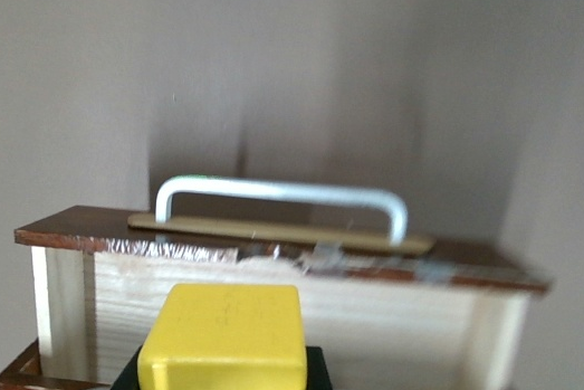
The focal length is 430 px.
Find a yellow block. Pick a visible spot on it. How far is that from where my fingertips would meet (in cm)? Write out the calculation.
Where the fingertips would meet: pixel (232, 370), depth ≈ 16.4 cm
Yellow block: pixel (221, 359), depth ≈ 12.6 cm
Forward = object depth - fingertip depth = 12.6 - 16.4 = -3.8 cm
Right of the fingertips ≈ -0.1 cm
Down from the fingertips ≈ -1.7 cm
Distance = sqrt(forward^2 + right^2 + down^2) = sqrt((-3.8)^2 + (-0.1)^2 + (-1.7)^2) = 4.2 cm
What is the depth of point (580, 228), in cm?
41.8
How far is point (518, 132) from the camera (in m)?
0.399
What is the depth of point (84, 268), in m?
0.345
